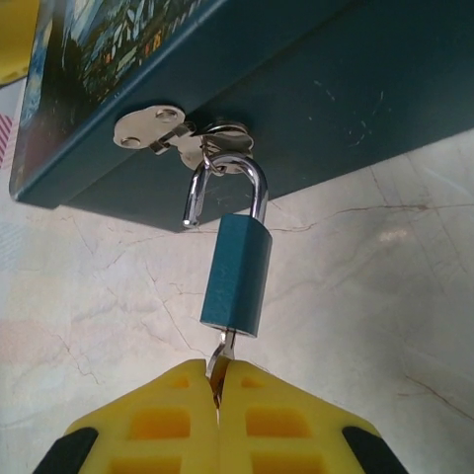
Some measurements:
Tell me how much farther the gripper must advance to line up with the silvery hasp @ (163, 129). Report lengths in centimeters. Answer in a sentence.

The silvery hasp @ (163, 129) lies ahead of the gripper tips, along the gripper axis, by 2.6 cm.

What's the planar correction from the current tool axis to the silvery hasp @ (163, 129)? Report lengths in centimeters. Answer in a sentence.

To center the silvery hasp @ (163, 129) on the tool axis, the gripper moves 1.3 cm to the left and 5.5 cm up.

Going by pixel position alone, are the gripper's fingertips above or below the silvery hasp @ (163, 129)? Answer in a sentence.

The gripper's fingertips appear below the silvery hasp @ (163, 129) in the photo.

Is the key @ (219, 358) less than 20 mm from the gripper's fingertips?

yes

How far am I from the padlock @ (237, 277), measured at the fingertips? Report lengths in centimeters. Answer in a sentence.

Right now, the padlock @ (237, 277) is 2.8 cm from the gripper tips.

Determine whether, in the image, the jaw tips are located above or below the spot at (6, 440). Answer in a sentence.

In the image, the jaw tips are above the spot at (6, 440).

